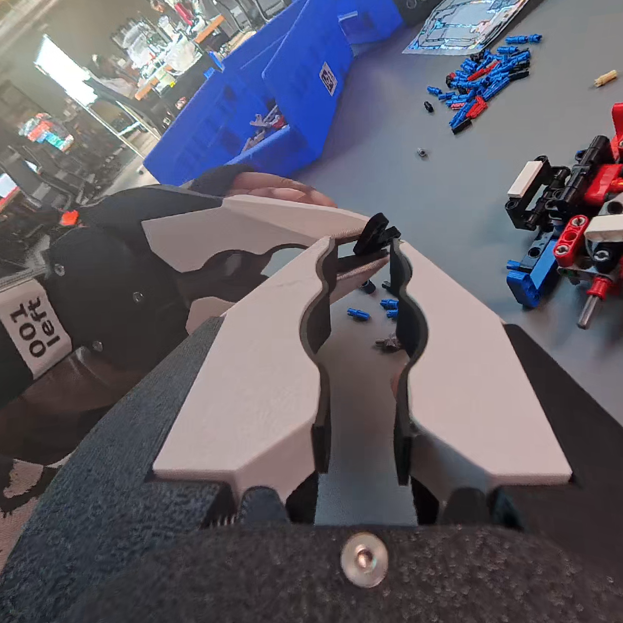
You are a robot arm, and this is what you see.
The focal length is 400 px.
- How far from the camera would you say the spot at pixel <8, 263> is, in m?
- 3.482 meters
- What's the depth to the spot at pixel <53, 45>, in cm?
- 407.8 centimeters
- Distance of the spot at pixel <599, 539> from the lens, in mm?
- 53 millimeters
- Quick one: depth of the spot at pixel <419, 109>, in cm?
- 36.0 centimeters
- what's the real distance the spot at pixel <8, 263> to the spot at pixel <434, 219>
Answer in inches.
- 157.5 inches
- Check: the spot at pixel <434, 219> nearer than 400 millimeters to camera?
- yes
